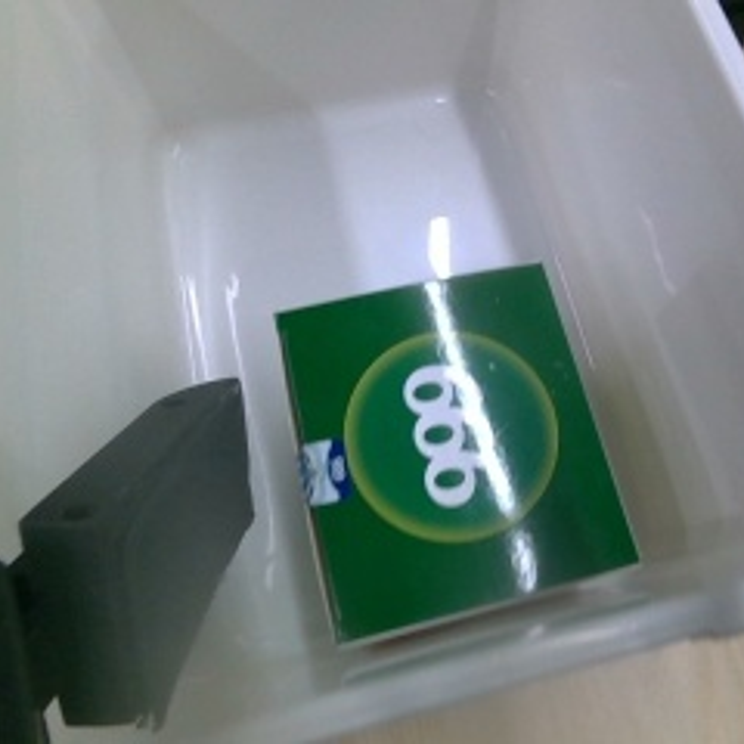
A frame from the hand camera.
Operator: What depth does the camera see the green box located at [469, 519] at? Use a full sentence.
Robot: The green box located at [469, 519] lies at roughly 16.3cm from the camera.
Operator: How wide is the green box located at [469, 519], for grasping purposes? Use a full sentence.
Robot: For the green box located at [469, 519], the width is 7.3cm.
